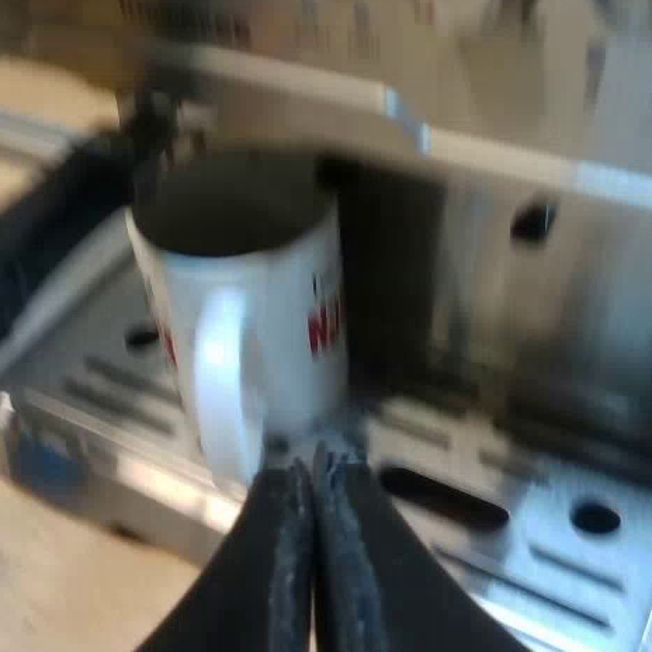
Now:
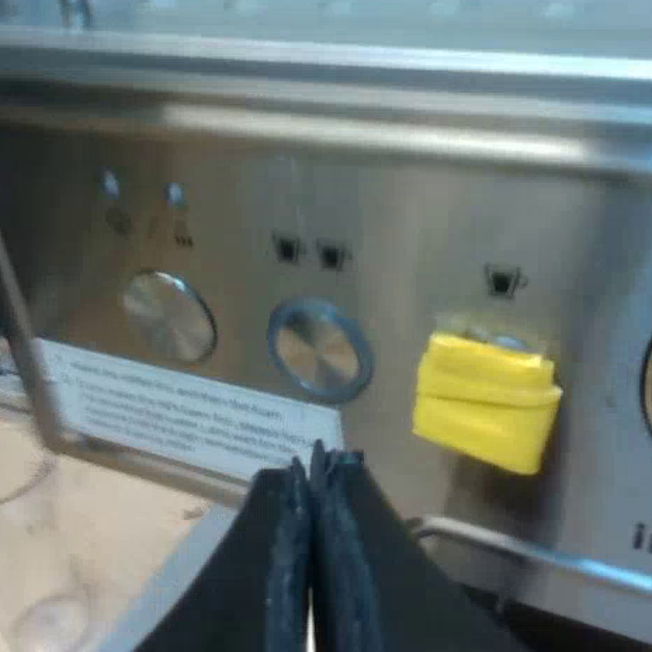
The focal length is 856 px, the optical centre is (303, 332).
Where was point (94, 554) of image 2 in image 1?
hidden
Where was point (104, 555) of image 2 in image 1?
hidden
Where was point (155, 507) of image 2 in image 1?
hidden
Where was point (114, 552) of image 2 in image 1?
hidden
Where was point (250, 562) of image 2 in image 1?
on the gripper
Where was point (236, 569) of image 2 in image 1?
on the gripper
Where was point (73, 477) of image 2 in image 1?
hidden
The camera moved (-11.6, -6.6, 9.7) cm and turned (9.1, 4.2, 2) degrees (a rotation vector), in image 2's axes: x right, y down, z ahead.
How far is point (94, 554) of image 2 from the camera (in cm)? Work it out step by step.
In image 1: hidden, so can't triangulate
Depth ~ 48.0 cm
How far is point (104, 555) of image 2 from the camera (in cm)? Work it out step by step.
In image 1: hidden, so can't triangulate
Depth ~ 47.9 cm
